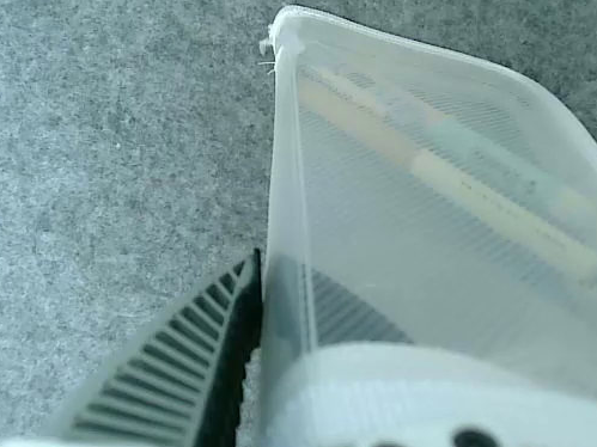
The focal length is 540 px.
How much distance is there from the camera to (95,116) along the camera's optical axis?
25.9 centimetres

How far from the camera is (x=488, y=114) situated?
0.255 m

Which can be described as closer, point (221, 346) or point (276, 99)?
point (221, 346)

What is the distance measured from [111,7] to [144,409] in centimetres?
22.5

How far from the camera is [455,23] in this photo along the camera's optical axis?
0.868 ft

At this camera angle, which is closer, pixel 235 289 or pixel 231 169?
pixel 235 289

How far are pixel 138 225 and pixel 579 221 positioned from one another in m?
0.213

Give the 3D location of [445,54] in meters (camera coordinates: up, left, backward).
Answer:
(0.084, -0.073, -0.265)

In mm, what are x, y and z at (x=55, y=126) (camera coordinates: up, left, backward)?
(46, 114, -258)

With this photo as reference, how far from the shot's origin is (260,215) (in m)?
0.269

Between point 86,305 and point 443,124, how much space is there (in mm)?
191

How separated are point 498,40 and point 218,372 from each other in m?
0.237

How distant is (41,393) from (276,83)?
0.622ft

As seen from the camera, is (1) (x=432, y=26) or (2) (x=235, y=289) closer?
(2) (x=235, y=289)

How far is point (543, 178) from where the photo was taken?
0.258 metres

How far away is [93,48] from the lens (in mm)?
257

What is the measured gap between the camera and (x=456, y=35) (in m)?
0.265

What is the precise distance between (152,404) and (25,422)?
225 millimetres

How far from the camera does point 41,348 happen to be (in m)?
0.268

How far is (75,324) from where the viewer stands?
268 millimetres

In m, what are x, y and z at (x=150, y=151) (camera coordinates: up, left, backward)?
(0.035, 0.071, -0.263)
